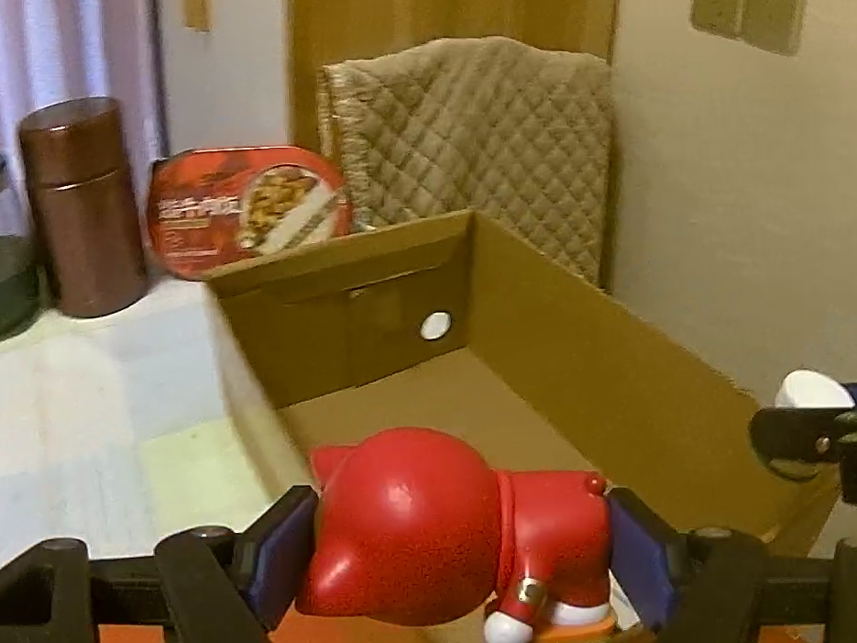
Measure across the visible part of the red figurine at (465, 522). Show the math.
Physical size ≈ 3.6 cm
Endpoints: (445, 622), (479, 454)
Apparent size = √((479 - 445)² + (622 - 454)²) = 171 px
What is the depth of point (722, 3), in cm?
77.4
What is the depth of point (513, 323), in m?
0.51
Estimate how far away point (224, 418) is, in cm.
49.1
